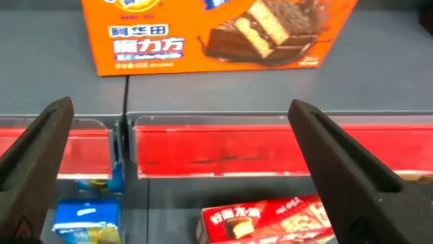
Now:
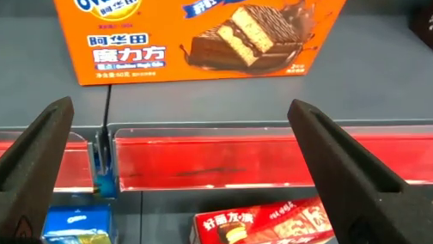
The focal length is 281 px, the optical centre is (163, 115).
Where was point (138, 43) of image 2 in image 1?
[158, 34]
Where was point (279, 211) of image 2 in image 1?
[286, 206]
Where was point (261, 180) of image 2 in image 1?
[275, 169]
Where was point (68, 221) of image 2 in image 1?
[78, 213]
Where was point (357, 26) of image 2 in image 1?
[368, 21]
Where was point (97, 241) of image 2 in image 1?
[106, 234]
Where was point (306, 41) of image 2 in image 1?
[320, 34]
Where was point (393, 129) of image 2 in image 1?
[405, 120]
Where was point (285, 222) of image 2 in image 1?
[292, 217]
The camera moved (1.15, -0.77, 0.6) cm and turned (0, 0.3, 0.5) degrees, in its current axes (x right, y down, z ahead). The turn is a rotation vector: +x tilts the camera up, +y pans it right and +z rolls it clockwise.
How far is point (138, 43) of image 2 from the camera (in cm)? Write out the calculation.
In image 1: (158, 34)
Lens distortion: small
With the camera's turn undone = (158, 34) rotated by (0, -0.3, -0.5) degrees = (156, 34)
Shift in x = 156 - 138 = 18 px
Pixels from centre = 156 - 163 = -7 px
Depth = (focal length × move right - pixels from centre × move ahead) / shift = (281 × 1.15 - (-7) × 0.6) / 18 = (323.15 - (-4.2)) / 18 = 327.35 / 18 = 18.2 cm
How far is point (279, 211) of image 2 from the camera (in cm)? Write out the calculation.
In image 1: (286, 206)
Lens distortion: small
With the camera's turn undone = (286, 206) rotated by (0, -0.3, -0.5) degrees = (285, 205)
Shift in x = 285 - 279 = 6 px, too small to triangulate
Depth by eye ≈ 45.1 cm
